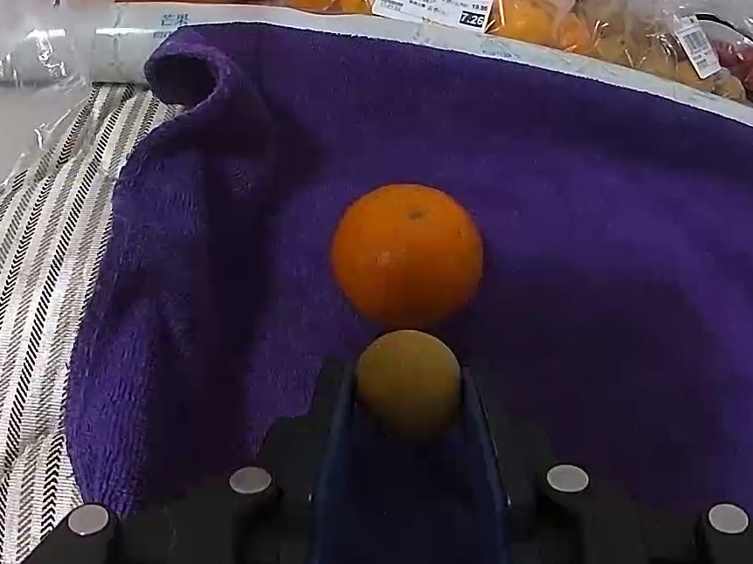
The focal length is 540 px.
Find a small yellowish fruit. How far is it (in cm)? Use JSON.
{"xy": [411, 391], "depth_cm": 11.1}
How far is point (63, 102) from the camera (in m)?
0.19
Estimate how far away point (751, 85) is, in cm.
31.7
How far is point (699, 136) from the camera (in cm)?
21.6
